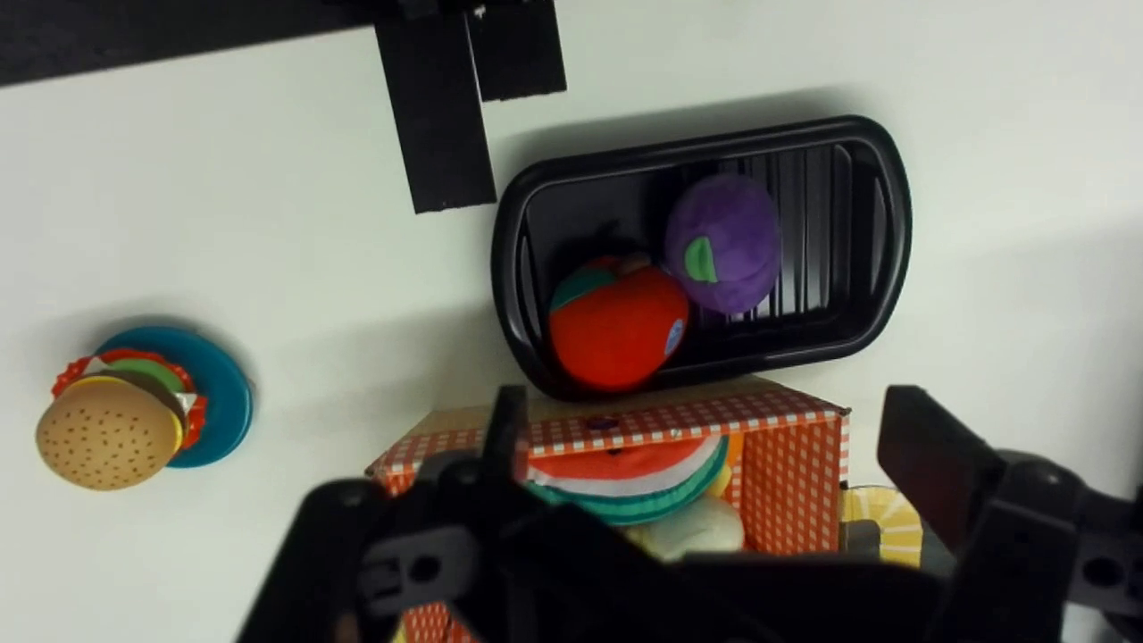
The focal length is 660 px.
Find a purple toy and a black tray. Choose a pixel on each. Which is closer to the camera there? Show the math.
Purple toy: at (724, 235), depth ≈ 34.7 cm
Black tray: at (585, 204), depth ≈ 40.6 cm
Compare the depths: 34.7 < 40.6
Closer: purple toy
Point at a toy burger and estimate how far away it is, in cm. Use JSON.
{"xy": [148, 412], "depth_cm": 37.6}
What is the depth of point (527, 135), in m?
0.393
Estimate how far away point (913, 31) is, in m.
0.391
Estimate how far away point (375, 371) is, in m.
0.439
